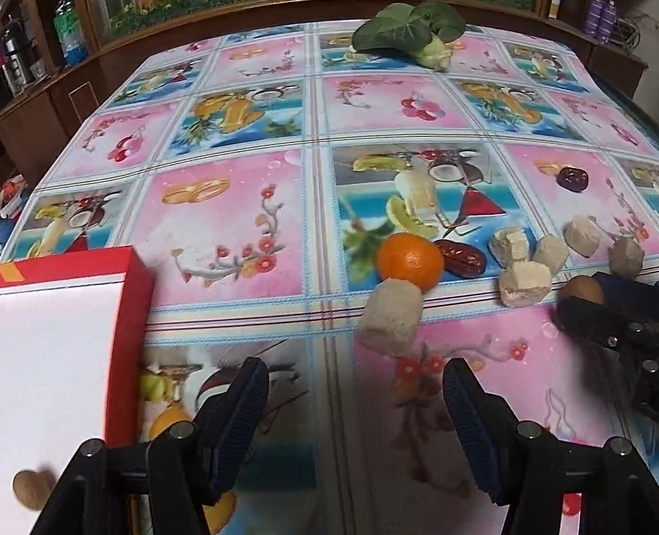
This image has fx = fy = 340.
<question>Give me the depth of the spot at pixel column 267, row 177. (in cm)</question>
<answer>23 centimeters</answer>
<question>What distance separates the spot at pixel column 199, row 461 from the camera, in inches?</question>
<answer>3 inches</answer>
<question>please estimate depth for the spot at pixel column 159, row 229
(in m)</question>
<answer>0.21 meters</answer>
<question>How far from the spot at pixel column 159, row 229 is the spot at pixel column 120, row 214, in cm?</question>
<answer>5 centimeters</answer>
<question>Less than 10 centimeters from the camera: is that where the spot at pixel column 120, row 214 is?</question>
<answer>No</answer>
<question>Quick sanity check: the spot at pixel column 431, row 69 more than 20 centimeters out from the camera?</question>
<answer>Yes</answer>
